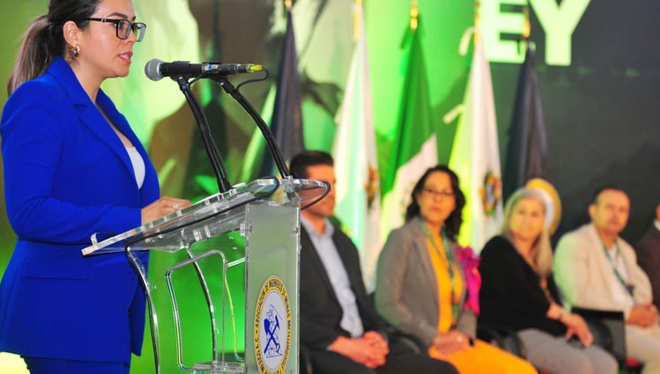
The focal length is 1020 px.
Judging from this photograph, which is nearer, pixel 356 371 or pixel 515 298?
pixel 356 371

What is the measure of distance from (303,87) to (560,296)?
2013 millimetres

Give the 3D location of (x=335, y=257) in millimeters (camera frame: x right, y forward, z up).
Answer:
(26, 4978, -344)

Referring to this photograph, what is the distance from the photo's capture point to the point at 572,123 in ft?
23.7

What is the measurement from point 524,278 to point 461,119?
1466 mm

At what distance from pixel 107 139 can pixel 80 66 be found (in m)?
0.22

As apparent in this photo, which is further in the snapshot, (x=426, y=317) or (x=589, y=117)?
(x=589, y=117)

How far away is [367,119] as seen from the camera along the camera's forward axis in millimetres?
6159

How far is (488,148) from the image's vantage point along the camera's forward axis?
6548 millimetres

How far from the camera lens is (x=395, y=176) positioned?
252 inches

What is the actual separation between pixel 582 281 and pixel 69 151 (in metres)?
4.31

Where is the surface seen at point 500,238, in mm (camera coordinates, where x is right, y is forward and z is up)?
(956, 5680, -286)

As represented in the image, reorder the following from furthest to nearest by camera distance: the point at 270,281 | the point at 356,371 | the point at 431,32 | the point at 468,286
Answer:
the point at 431,32
the point at 468,286
the point at 356,371
the point at 270,281

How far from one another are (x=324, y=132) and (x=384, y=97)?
571 mm

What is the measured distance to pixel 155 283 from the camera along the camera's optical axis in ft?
7.34

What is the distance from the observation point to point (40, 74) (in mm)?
2510

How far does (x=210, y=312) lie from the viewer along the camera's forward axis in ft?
7.39

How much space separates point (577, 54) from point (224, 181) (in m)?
5.43

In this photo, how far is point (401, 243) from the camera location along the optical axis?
520 cm

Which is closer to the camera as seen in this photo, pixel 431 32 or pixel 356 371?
pixel 356 371

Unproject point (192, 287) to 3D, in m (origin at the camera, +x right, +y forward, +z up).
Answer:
(-0.30, 2.26, -0.22)

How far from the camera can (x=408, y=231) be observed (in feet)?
17.2

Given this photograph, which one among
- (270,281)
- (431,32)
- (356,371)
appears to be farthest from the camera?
(431,32)
